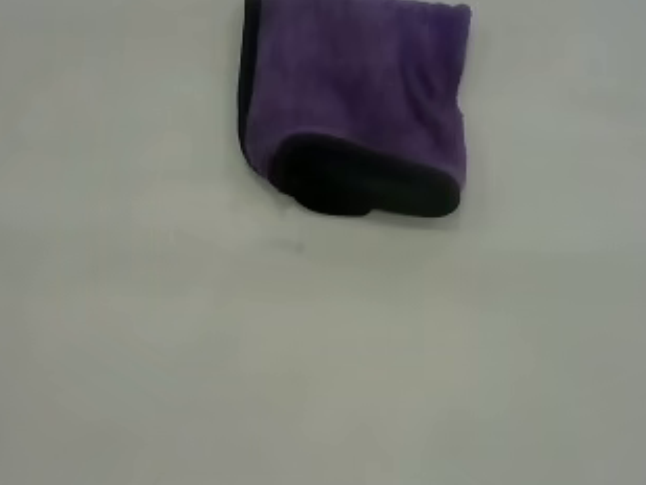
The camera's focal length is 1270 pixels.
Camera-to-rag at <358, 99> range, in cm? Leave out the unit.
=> 59.1
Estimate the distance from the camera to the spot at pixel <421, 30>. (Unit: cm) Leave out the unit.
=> 61.0
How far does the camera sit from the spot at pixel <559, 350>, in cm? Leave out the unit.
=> 53.0
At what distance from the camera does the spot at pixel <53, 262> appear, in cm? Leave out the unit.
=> 55.9
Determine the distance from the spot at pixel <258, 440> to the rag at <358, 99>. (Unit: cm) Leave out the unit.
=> 17.2
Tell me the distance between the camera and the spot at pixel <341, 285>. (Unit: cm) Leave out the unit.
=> 55.0
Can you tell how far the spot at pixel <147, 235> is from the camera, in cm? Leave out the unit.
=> 56.6
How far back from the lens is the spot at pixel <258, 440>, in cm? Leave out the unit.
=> 50.9
